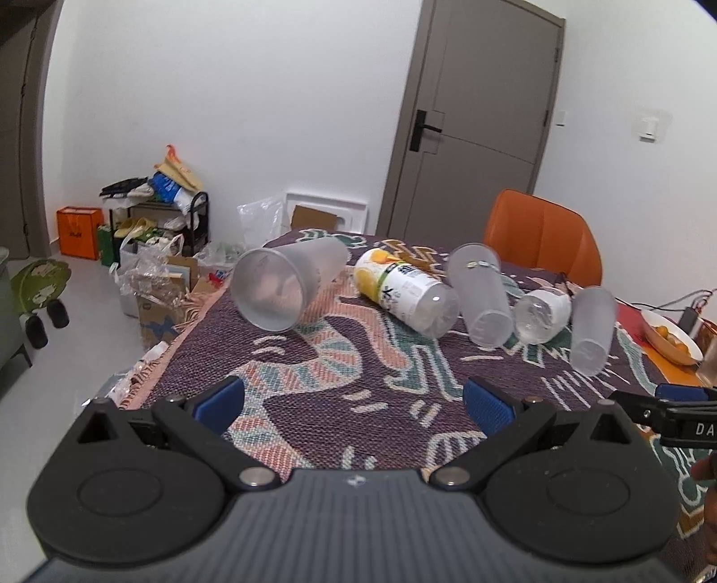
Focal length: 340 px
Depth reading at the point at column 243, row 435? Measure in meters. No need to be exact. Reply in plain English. Roughly 0.2 m from the viewpoint.
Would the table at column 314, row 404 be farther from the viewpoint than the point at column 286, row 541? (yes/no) yes
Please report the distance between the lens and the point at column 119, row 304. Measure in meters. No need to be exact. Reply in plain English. The depth is 1.5 m.
